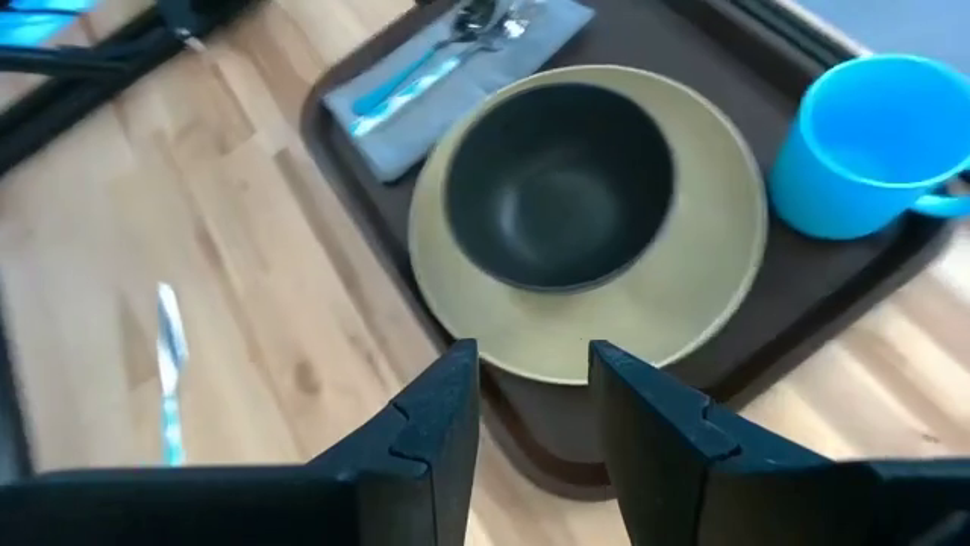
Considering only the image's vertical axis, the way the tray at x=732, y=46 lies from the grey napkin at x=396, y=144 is up.
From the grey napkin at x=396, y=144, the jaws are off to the right as seen in the photo.
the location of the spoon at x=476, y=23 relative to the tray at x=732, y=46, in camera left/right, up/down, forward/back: 213 millimeters to the left, 48 millimeters up and 59 millimeters forward
